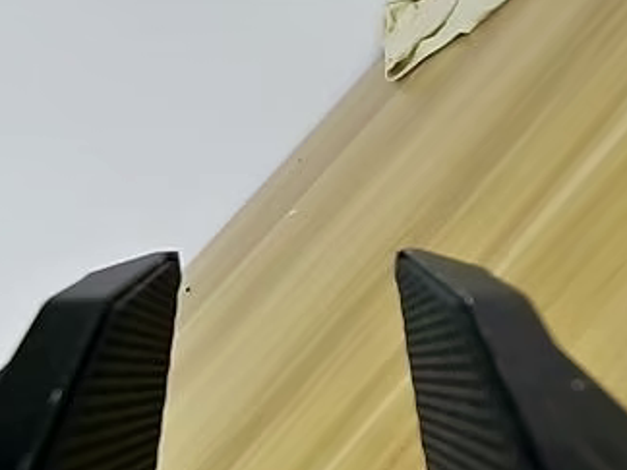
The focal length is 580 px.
Please tell me whether the spot at pixel (x=372, y=184) or the spot at pixel (x=215, y=103) is farther from the camera. Use a full sentence.
Out of the spot at pixel (x=372, y=184) and the spot at pixel (x=215, y=103), the one further from the camera is the spot at pixel (x=215, y=103).
Looking at this photo, what's the depth of the spot at pixel (x=62, y=254)? Roughly is fine. Use a full sentence.
The spot at pixel (x=62, y=254) lies at roughly 532 millimeters from the camera.
Judging by depth only, is the spot at pixel (x=511, y=64) nearer to the viewer than the spot at pixel (x=26, y=194)?
Yep.
Distance of the spot at pixel (x=372, y=184) relative to the spot at pixel (x=215, y=103)? Roughly is fine. Use a full sentence.
The distance separating the spot at pixel (x=215, y=103) and the spot at pixel (x=372, y=184) is roughly 203 millimeters.
Guess how far the spot at pixel (x=424, y=329) is from the lens. Roughly is fine. Use a full sentence.
The range from the camera to the spot at pixel (x=424, y=329) is 88 millimeters.
Need depth of the spot at pixel (x=204, y=312) from the camera. Roughly is fine. Use a full sentence.
Looking through the camera, the spot at pixel (x=204, y=312) is about 510 millimeters away.
How far is the spot at pixel (x=511, y=64) from the spot at pixel (x=204, y=312)? Roughly is fine. Use a full sentence.
The Euclidean distance from the spot at pixel (x=511, y=64) to the spot at pixel (x=204, y=312) measures 313 millimeters.
